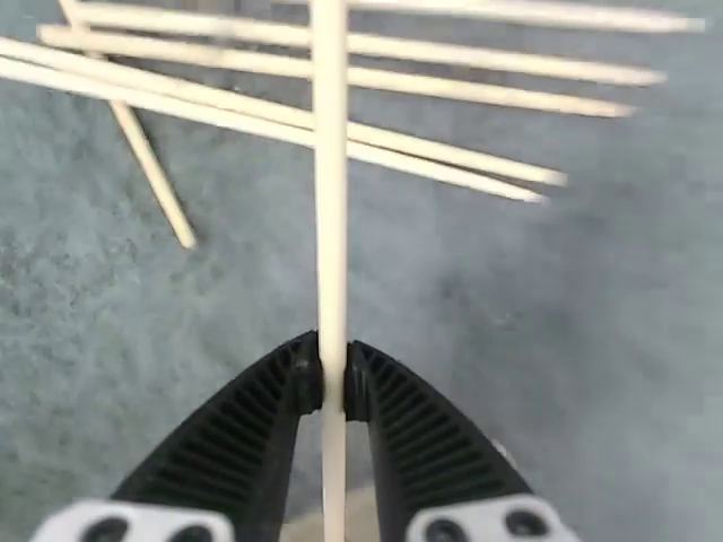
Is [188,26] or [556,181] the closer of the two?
[188,26]

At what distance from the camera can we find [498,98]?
19.0cm

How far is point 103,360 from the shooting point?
0.707 feet

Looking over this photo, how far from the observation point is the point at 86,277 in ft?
0.656

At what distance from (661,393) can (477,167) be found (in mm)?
169

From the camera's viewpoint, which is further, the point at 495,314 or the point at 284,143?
the point at 495,314

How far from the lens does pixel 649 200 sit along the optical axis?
221 millimetres

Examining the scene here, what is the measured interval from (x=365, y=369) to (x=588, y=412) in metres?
0.197

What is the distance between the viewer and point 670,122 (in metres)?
0.207

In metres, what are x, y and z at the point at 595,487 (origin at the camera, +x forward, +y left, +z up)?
(0.294, -0.128, -0.124)

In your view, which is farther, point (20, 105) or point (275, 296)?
point (275, 296)

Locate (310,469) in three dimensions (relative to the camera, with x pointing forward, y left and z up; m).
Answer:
(0.256, 0.031, -0.099)

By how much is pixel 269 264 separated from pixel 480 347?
0.107 meters

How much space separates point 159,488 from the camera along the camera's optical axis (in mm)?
81

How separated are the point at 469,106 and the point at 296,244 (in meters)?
0.086

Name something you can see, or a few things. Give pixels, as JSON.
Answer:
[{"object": "single wooden chopstick", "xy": [331, 169]}]

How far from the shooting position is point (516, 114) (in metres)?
0.197

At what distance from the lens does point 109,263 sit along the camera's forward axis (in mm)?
199
